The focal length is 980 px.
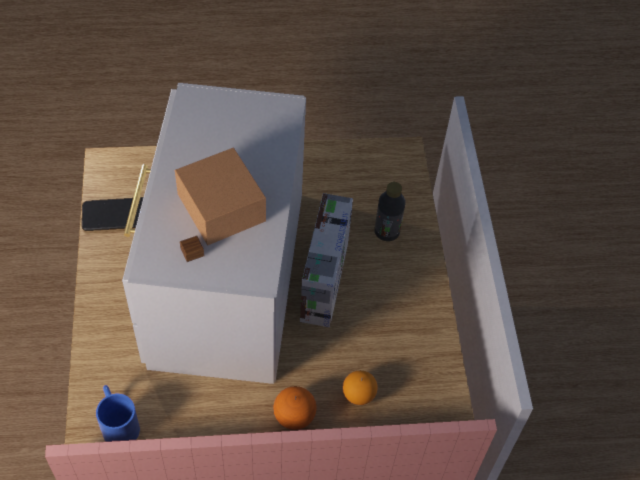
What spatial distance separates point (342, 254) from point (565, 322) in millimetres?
1164

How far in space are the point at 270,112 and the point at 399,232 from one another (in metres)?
0.401

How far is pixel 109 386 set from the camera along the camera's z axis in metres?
1.815

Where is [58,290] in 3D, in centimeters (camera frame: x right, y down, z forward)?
(-74.8, 14.4, 280.5)

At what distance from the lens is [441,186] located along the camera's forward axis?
228.8cm

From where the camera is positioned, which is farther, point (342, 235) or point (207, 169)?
point (342, 235)

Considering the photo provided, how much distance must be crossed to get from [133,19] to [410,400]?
2.112 meters

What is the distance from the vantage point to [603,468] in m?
2.566

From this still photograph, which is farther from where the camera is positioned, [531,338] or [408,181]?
[531,338]

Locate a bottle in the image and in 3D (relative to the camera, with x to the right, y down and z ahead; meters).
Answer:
(390, 213), at (0.140, -0.053, 1.948)

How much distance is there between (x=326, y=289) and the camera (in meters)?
1.795

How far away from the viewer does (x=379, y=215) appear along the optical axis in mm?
1976

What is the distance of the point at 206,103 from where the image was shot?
1816 mm

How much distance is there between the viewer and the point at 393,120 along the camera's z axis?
322.8 cm

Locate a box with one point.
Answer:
[220, 196]

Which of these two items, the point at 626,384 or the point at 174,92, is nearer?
the point at 174,92

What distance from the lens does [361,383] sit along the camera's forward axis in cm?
177.6

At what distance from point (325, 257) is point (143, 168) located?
37.5cm

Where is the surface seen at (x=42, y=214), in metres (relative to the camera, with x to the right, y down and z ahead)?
(-0.836, -0.077, 2.954)
